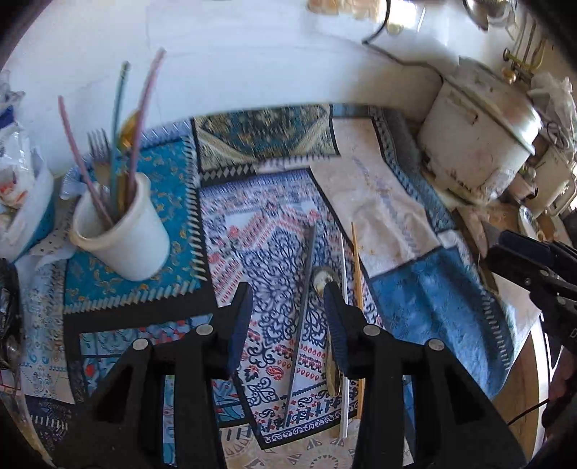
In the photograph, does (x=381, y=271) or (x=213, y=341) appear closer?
(x=213, y=341)

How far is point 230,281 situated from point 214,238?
0.189ft

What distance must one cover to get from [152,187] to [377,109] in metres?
0.441

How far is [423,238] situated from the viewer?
0.953ft

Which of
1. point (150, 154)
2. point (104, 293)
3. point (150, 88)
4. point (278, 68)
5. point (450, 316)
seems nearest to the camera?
point (150, 88)

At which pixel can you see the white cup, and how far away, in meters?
(123, 231), 0.145 meters

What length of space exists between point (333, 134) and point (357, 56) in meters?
0.160

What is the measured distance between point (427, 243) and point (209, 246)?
30.2 centimetres

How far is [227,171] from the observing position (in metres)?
0.316

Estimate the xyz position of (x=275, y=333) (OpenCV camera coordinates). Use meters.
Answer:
(-0.013, 0.101, 0.206)

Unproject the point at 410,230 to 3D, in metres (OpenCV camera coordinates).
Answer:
(0.185, -0.003, 0.301)

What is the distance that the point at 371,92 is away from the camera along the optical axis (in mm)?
351

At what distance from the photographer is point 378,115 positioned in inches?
15.12

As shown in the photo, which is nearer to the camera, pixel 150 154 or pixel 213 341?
pixel 213 341

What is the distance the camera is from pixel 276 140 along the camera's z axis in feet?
1.178

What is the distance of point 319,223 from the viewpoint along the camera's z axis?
0.285m

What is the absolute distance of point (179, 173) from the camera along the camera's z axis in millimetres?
306

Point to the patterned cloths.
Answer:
(274, 231)

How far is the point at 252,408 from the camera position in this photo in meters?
0.160
